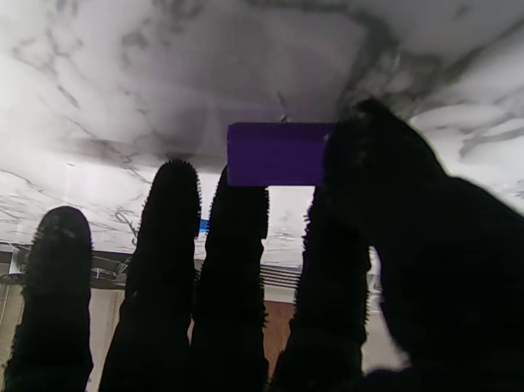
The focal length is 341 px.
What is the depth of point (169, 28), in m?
0.063
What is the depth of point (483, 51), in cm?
6.4
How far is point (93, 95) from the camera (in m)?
0.088
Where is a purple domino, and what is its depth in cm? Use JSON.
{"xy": [274, 153], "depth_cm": 9.3}
